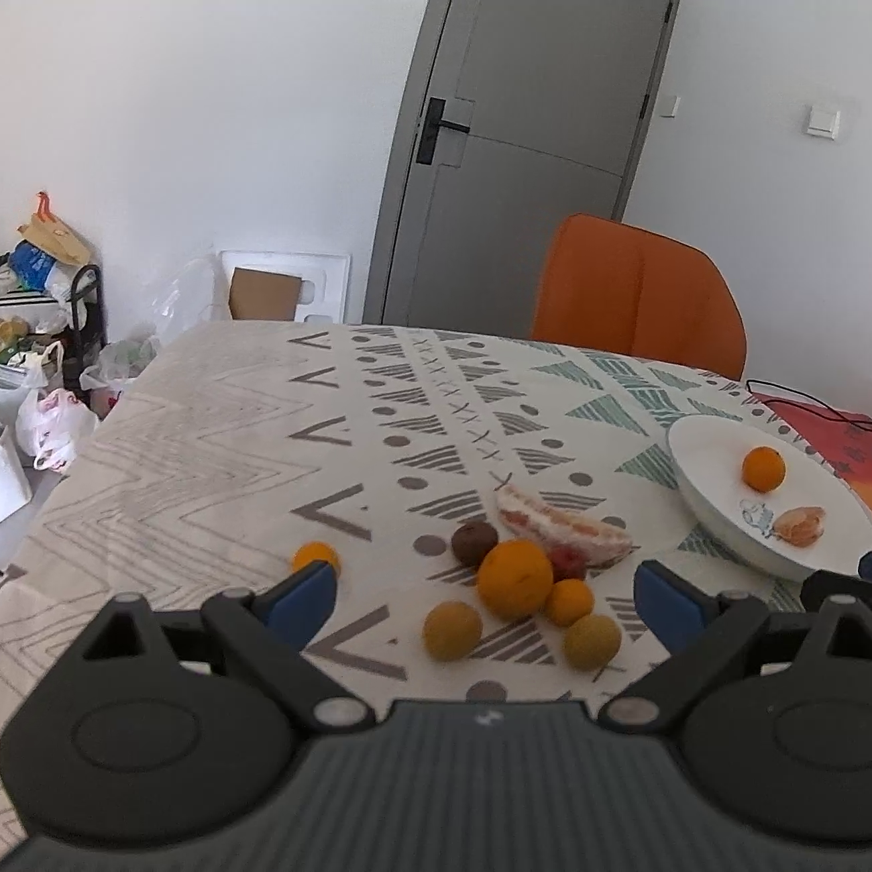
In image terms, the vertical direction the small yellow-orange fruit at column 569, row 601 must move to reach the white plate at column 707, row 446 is up.
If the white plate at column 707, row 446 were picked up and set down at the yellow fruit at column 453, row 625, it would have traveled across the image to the left.
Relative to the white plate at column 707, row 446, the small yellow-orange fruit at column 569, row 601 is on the left in the image.
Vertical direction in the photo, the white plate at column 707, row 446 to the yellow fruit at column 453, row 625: down.
